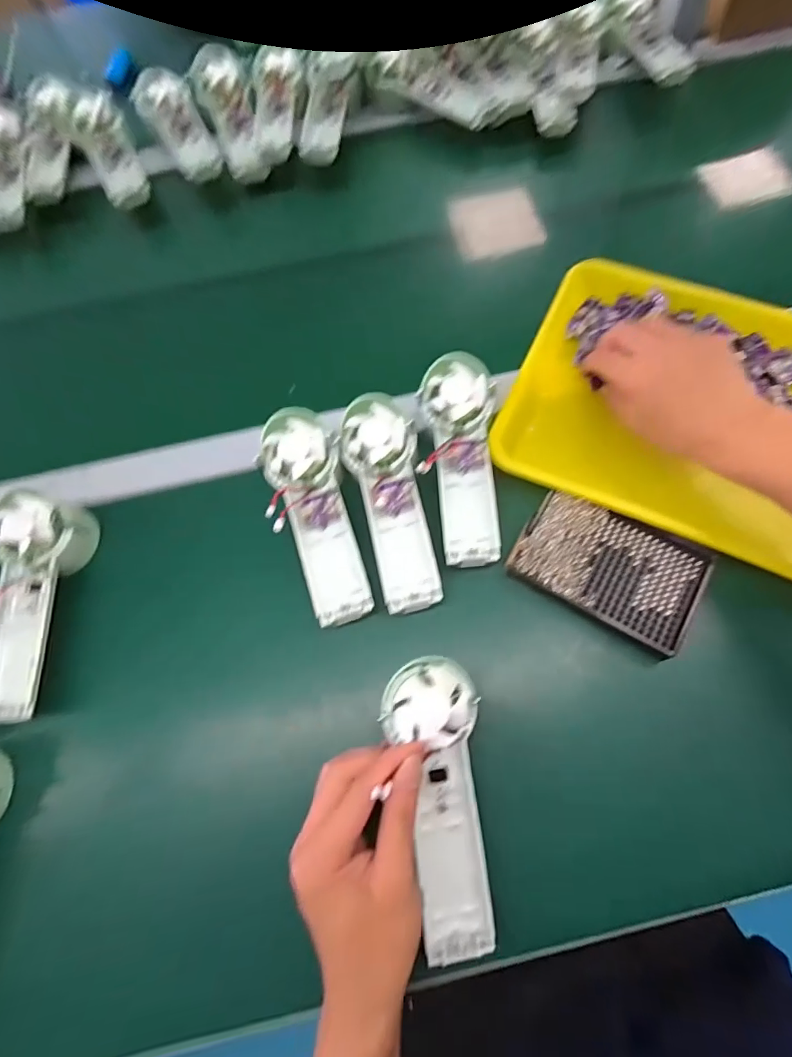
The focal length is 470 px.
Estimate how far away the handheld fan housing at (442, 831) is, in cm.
31.1
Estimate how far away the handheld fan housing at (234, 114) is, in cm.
55.3
